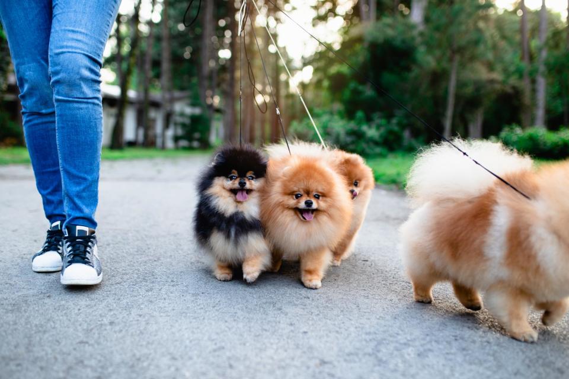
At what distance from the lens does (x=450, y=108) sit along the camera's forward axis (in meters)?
15.7

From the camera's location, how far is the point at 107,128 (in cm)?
3031

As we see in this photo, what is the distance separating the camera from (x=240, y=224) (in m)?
2.52

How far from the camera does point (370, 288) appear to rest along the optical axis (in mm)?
2543

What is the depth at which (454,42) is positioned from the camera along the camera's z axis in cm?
1540

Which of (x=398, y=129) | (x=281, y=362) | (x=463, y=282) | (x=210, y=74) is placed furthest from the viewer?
(x=210, y=74)

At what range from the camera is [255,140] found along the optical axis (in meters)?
30.8

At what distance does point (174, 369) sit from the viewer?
1.46 meters

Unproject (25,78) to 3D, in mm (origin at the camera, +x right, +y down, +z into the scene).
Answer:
(-1493, -640, 2434)

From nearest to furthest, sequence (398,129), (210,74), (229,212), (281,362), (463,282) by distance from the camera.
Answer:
(281,362) → (463,282) → (229,212) → (398,129) → (210,74)

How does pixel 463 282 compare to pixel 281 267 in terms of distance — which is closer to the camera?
pixel 463 282

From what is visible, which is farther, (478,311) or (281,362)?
(478,311)

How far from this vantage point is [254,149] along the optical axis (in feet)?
9.02

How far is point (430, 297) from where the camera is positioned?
91.7 inches

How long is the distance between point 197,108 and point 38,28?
83.9ft

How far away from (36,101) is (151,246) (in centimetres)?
135

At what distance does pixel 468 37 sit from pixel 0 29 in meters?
14.6

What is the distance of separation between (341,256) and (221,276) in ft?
3.44

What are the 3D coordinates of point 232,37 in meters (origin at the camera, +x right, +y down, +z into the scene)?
(-2.67, -7.86, 21.77)

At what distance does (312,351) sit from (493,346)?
2.56 ft

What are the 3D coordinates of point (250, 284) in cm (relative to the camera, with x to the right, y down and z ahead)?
(-20, 57, 253)

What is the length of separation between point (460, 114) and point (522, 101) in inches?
189
